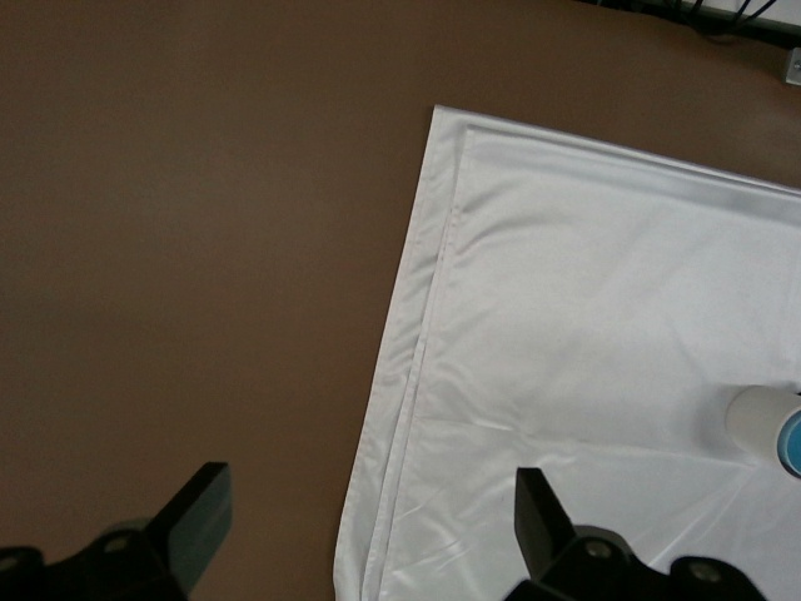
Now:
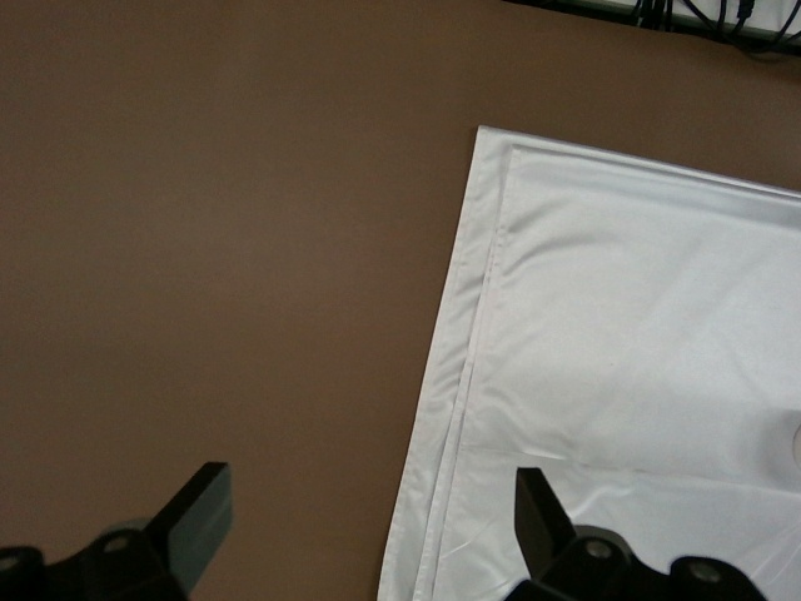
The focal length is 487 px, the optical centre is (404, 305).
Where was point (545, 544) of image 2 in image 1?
on the gripper
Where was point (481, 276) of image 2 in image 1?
[435, 255]
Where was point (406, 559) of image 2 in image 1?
[362, 521]
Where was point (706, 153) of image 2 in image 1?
[658, 135]
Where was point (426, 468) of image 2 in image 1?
[380, 438]
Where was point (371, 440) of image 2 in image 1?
[328, 411]
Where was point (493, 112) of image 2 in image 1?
[450, 91]
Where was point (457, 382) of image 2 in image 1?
[411, 357]
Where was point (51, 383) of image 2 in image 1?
[17, 357]
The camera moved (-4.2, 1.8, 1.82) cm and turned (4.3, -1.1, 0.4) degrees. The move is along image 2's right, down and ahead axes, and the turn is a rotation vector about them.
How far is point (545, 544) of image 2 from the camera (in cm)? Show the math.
Match in image 1: it moves with the camera, so can't triangulate
Depth ≈ 11.8 cm
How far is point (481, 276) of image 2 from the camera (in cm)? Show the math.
Match in image 1: (435, 255)
Lens distortion: small
Without the rotation = (435, 255) rotated by (-4.3, 1.1, -0.4) degrees = (444, 291)
Shift in x = 444 − 481 = -37 px
Pixels from centre = 444 − 404 = 40 px
Depth = (focal length × move right − pixels from centre × move ahead) / shift = (487 × (-4.2) − 40 × 1.82) / (-37) = (-2045.4 − 72.8) / (-37) = -2118.2 / (-37) = 57.2 cm
